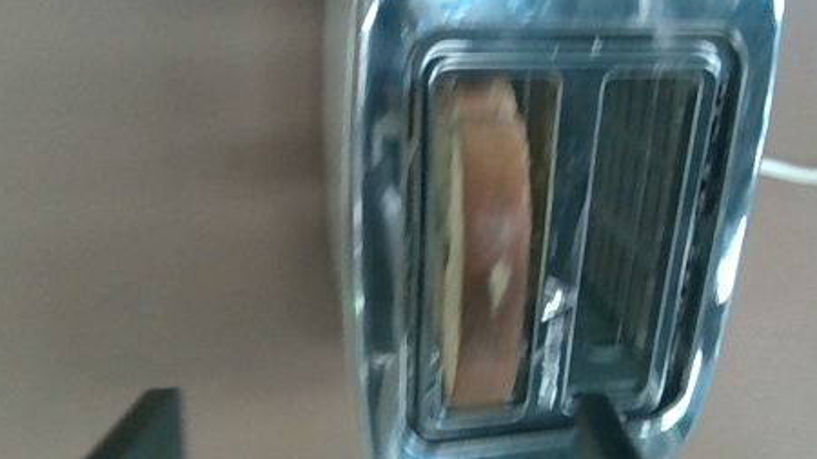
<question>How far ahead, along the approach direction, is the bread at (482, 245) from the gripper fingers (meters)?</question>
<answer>Around 0.041 meters forward.</answer>
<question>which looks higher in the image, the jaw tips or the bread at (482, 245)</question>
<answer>In the image, the bread at (482, 245) appears higher than the jaw tips.</answer>
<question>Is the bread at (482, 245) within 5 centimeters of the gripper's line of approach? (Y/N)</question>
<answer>Y</answer>
